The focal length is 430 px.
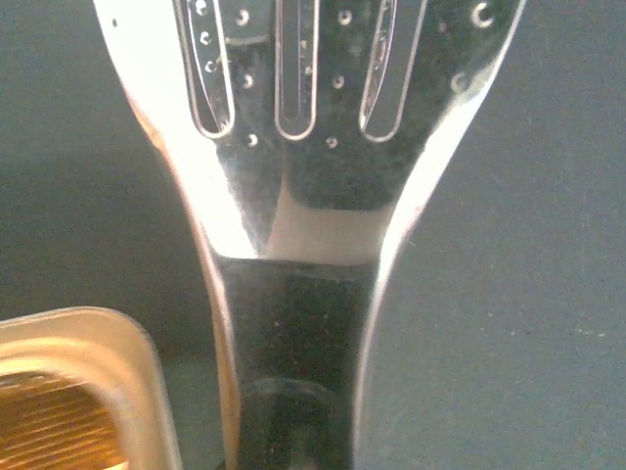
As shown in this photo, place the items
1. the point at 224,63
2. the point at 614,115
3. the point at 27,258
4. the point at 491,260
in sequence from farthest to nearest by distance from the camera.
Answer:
the point at 614,115 > the point at 491,260 > the point at 27,258 > the point at 224,63

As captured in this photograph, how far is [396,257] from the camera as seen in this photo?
0.519 feet

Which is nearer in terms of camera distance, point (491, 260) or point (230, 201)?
point (230, 201)

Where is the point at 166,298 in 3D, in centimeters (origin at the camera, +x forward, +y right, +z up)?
(13.2, -4.7, -2.0)

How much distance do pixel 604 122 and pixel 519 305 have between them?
0.091 meters

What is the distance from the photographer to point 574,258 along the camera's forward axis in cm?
18.5

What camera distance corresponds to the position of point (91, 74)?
0.126 meters

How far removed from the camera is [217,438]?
0.136 metres

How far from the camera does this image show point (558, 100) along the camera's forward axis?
0.184 meters

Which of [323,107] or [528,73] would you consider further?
[528,73]

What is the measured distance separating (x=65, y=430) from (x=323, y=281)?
0.092m

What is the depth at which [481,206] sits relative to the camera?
0.171m

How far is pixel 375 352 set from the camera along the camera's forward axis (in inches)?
6.08

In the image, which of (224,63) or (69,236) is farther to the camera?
(69,236)

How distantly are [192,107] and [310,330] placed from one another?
0.050m

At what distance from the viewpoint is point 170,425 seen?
5.11 inches

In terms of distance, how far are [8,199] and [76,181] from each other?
20mm

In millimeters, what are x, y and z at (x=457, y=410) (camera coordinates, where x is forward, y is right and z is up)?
(165, 55, -67)

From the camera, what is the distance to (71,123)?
4.88 inches

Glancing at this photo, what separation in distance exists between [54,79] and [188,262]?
69 mm

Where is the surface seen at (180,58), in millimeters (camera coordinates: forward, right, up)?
(75, -24, 32)

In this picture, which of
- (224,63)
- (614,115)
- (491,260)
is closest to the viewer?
(224,63)

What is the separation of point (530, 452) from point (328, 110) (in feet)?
0.559
